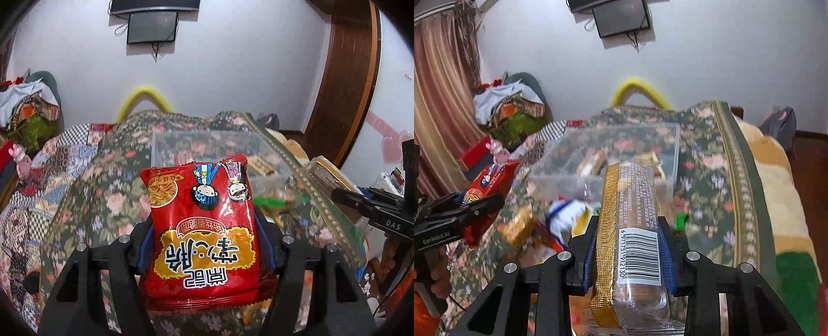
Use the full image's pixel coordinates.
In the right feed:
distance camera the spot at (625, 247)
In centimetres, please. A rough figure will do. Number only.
8
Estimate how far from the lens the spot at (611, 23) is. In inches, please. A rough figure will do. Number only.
40
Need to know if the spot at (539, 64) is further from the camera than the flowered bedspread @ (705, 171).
Yes
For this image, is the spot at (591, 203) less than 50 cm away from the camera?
Yes
